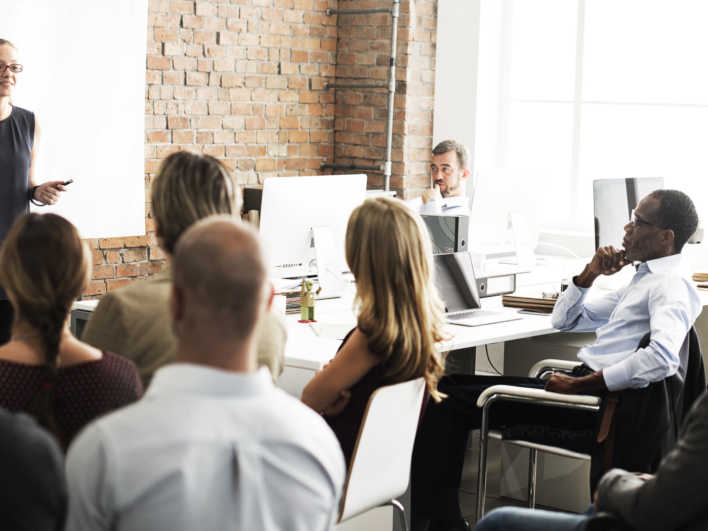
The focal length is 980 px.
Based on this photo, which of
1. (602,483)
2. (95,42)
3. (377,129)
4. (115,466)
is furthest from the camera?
(377,129)

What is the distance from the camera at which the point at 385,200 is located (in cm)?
234

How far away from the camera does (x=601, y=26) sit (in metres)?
6.34

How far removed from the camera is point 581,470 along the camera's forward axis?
359 cm

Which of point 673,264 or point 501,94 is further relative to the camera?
point 501,94

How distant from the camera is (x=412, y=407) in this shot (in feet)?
7.60

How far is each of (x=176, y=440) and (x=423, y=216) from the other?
3.06m

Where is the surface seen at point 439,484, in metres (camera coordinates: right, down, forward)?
(0.25, 0.64, 2.90)

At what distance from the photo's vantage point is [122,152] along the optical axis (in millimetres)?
5136

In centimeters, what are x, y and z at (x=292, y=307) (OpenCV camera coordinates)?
(-23, 15, 365)

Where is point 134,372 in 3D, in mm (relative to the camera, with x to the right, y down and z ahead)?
(-378, 184, 1687)

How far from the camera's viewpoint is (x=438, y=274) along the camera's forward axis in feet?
11.9

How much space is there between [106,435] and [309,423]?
0.26 meters

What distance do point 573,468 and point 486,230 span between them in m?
1.31

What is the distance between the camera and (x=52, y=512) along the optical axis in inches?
44.2

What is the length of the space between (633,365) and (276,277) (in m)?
1.43

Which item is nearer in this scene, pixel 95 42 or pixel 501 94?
pixel 95 42

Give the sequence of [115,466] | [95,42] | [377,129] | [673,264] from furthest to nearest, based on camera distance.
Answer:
[377,129] > [95,42] > [673,264] > [115,466]

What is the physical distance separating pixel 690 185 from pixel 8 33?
13.3ft

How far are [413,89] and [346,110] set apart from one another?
46cm

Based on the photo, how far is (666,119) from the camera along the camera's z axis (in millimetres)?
6174

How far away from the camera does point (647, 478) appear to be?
2.04m

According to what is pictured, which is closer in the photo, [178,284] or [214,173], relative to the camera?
[178,284]
